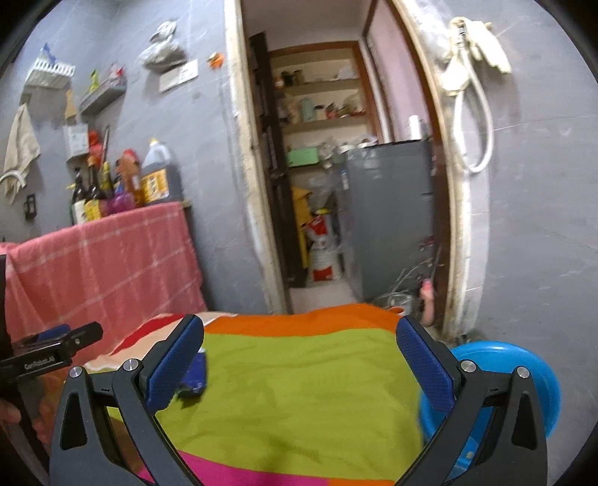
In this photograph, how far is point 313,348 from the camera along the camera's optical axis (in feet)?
0.921

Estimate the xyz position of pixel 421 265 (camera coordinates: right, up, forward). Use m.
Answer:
(0.608, -0.078, 1.004)

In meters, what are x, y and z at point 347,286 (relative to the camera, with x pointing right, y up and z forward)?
(0.342, -0.252, 1.530)

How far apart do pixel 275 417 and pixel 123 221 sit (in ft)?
1.589

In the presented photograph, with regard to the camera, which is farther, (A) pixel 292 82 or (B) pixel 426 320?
(A) pixel 292 82

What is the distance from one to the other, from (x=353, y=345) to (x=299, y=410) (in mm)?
113

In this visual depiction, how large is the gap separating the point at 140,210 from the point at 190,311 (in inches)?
12.82

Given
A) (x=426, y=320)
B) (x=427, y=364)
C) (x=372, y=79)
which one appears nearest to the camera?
(x=427, y=364)

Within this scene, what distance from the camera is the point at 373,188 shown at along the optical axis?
3.297ft

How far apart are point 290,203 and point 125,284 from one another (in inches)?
47.95

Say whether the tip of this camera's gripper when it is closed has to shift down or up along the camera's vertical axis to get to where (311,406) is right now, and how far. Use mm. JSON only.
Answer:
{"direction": "down", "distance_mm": 116}

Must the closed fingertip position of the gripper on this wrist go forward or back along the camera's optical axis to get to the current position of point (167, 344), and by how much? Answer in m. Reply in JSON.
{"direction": "back", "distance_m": 0.051}

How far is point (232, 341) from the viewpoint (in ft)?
1.062

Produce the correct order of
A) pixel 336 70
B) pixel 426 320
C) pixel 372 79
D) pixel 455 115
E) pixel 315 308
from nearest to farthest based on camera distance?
pixel 455 115, pixel 426 320, pixel 315 308, pixel 372 79, pixel 336 70

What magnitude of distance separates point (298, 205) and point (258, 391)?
4.832 ft

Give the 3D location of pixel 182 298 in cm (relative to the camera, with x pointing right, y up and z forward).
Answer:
(-32.8, -14.1, 59.2)

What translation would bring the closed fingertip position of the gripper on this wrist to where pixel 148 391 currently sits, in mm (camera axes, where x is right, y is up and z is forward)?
(-52, -12, -74)

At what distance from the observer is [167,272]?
1.792 ft

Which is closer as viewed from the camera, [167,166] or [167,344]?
[167,344]

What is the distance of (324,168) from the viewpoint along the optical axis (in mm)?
1736

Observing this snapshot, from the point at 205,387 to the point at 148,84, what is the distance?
103.1 cm

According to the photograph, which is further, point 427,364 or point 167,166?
point 167,166

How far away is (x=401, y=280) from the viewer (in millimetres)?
1048

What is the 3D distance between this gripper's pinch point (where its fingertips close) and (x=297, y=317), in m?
0.260

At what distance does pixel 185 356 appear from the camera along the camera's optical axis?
0.280ft

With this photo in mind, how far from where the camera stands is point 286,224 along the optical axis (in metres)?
1.533

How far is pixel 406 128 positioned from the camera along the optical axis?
1.253 metres
